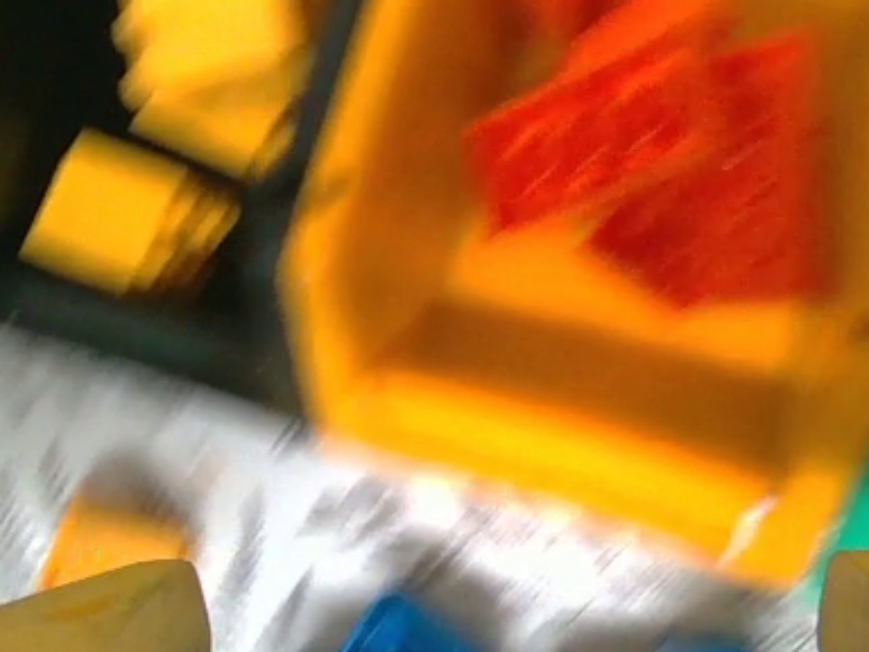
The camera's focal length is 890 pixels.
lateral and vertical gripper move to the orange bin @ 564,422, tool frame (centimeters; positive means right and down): [1, 5]
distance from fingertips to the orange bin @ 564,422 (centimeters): 11
